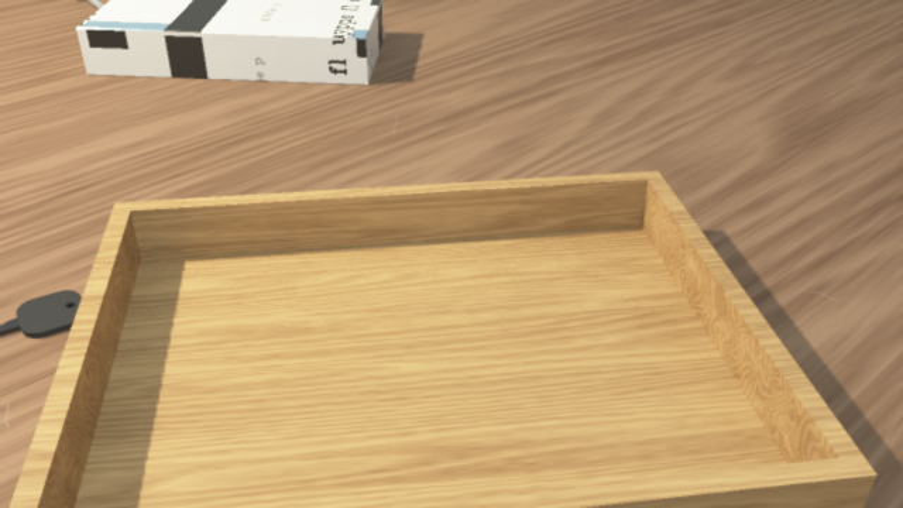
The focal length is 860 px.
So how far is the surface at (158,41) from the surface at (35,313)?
265 millimeters
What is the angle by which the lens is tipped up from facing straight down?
56 deg
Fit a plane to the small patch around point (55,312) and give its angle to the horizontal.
0 deg
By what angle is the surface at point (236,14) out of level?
0 deg
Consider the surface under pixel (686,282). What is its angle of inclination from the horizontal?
89 deg
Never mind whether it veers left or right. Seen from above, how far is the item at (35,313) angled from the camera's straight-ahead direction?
58 deg
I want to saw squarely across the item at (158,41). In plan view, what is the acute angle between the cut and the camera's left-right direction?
87 deg
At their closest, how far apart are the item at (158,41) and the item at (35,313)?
244 millimeters
